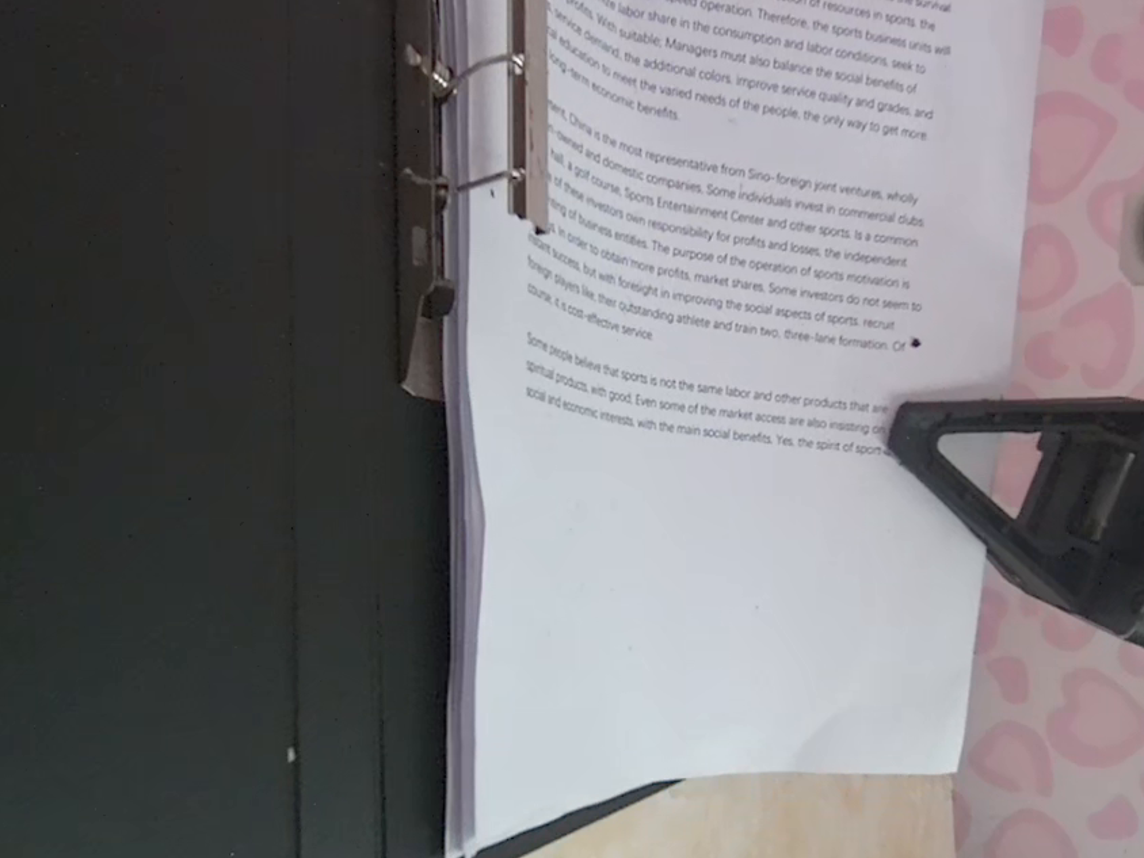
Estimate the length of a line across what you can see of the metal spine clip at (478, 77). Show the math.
Physical span ≈ 3.3 cm
Edge pixels: (395, 78), (546, 77)
Span in the image = sqrt((546 - 395)^2 + (78 - 77)^2) = 151 px
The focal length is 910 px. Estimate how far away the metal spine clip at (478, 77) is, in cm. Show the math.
Distance from the camera = focal length * physical span / span in the image = 910 * 3.3 / 151 = 19.9 cm
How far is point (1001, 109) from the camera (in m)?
0.302
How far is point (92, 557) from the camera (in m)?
0.141
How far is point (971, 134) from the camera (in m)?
0.300
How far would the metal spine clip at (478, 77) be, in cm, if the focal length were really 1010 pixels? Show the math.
Distance from the camera = focal length * physical span / span in the image = 1010 * 3.3 / 151 = 22.1 cm
